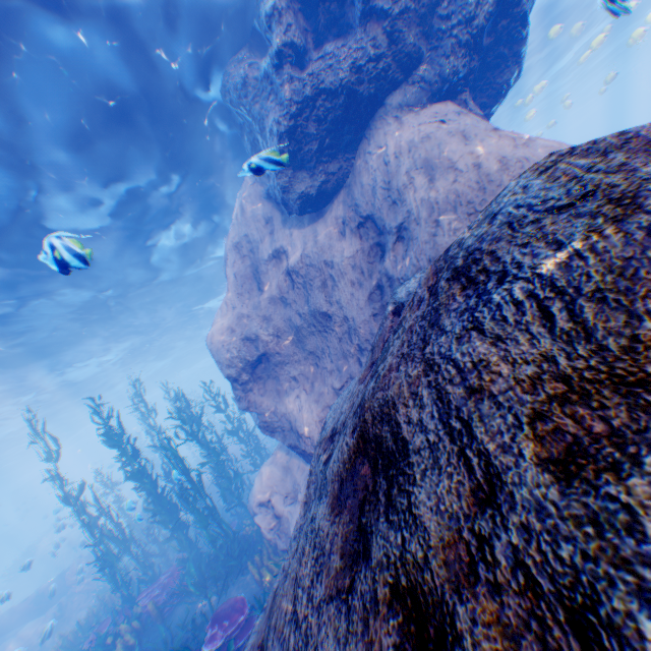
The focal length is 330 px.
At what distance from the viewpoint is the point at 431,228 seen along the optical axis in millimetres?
5473

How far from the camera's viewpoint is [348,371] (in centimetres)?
773

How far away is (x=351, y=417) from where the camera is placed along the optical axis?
8.84 ft

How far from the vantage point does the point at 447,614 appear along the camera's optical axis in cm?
95

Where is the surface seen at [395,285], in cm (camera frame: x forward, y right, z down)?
(647, 139, -80)

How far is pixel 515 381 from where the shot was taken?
1104 mm

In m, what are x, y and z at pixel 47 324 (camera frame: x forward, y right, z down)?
(15.26, -13.04, -0.02)

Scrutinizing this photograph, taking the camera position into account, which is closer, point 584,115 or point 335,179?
point 335,179

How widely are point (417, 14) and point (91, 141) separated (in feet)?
26.5

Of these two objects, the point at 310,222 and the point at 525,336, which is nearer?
the point at 525,336

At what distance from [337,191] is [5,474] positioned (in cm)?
6376

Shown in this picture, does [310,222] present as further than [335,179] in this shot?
Yes

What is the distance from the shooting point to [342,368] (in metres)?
7.87

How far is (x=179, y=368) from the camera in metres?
52.3

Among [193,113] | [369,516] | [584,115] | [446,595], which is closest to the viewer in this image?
[446,595]

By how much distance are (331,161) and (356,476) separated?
7.44m

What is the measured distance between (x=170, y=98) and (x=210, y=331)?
6.23 metres

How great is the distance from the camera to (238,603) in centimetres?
679

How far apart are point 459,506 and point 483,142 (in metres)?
6.23

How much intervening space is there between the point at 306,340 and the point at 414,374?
7.00 meters

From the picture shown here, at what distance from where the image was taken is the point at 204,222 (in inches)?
601

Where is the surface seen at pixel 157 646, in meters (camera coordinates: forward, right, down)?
(8.27, -4.27, 8.15)

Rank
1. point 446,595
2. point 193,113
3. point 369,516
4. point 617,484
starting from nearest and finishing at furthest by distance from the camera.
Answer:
point 617,484 → point 446,595 → point 369,516 → point 193,113
